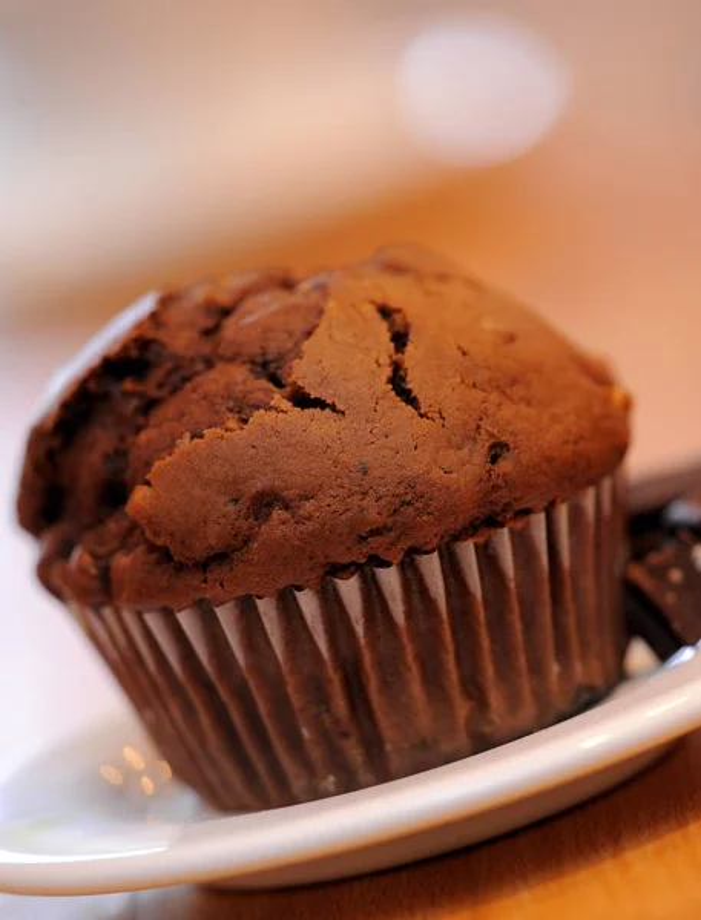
Give your best guess for how wide the chocolate muffin is. Tell me briefly.
About 0.080 metres across.

what length is the cracked muffin crust
Tell me briefly.
Around 0.079 metres long.

For this image, determine the depth of the cracked muffin crust. Answer in a sentence.
The cracked muffin crust sits about 0.199 metres away.

